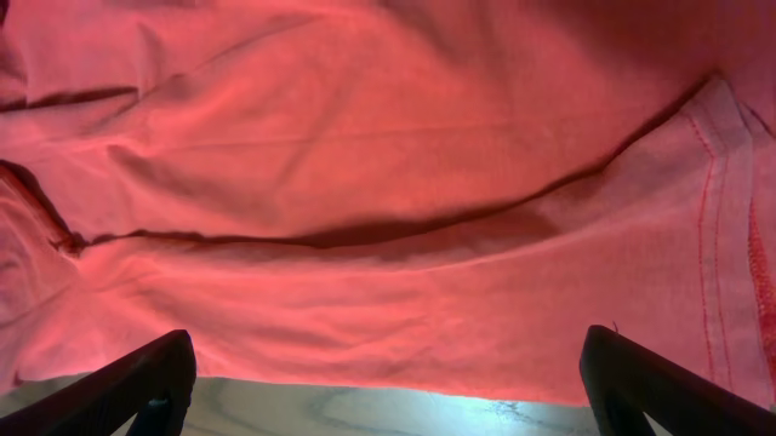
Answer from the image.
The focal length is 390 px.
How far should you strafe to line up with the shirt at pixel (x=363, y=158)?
Left: 1.3cm

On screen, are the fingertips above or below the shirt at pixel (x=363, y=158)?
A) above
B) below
B

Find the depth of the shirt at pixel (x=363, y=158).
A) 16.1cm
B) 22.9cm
B

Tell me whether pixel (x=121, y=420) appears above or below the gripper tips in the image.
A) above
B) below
B

